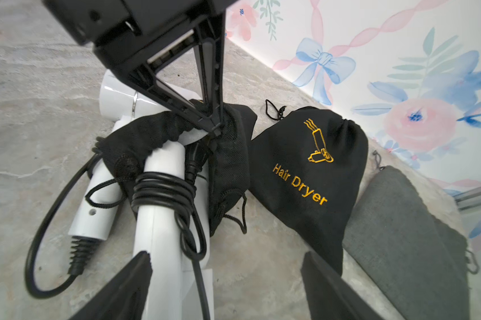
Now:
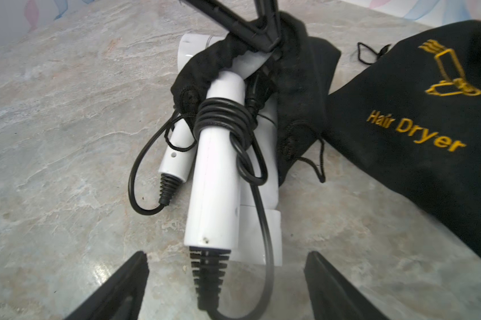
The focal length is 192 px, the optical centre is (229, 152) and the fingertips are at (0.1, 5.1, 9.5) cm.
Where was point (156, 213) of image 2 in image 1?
[63, 290]
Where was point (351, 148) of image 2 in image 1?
[262, 194]
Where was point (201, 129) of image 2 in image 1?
[143, 206]
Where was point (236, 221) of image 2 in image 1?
[180, 302]
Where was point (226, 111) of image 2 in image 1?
[170, 189]
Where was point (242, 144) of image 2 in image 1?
[186, 222]
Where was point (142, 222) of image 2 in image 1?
[39, 303]
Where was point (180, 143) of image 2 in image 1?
[102, 199]
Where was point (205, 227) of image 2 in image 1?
out of view
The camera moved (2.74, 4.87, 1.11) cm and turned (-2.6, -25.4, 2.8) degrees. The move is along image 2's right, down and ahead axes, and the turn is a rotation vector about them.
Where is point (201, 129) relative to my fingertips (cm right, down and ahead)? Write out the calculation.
In image 1: (143, 206)
Lens distortion: small
Corrected for the turn = (143, 206) rotated by (2.6, 25.4, -2.8) degrees = (236, 194)
Shift in y = 194 - 129 = 65 px
Pixels from centre = 194 - 152 = 42 px
Depth = (focal length · move down - pixels from centre · move ahead) / shift = (192 · 4.87 - 42 · 1.11) / 65 = (935.04 - 46.62) / 65 = 888.42 / 65 = 13.7 cm
Right of the camera ≈ -1.9 cm
Down from the camera ≈ -1.5 cm
Offset = (right, down, depth) - fingertips = (-1.9, -1.5, 13.7) - (0.1, 5.1, 9.5) = (-2.0, -6.6, 4.2) cm
Between the fingers? no
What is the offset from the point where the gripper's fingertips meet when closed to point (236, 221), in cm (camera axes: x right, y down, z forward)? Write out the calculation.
In image 1: (180, 302)
Lens distortion: small
Corrected for the turn = (180, 302) rotated by (2.6, 25.4, -2.8) degrees = (274, 288)
Shift in y = 288 - 221 = 67 px
Pixels from centre = 288 - 152 = 136 px
Depth = (focal length · move down - pixels from centre · move ahead) / shift = (192 · 4.87 - 136 · 1.11) / 67 = (935.04 - 150.96) / 67 = 784.08 / 67 = 11.7 cm
Right of the camera ≈ 0.4 cm
Down from the camera ≈ 3.9 cm
Offset = (right, down, depth) - fingertips = (0.4, 3.9, 11.7) - (0.1, 5.1, 9.5) = (0.3, -1.2, 2.2) cm
Between the fingers? no
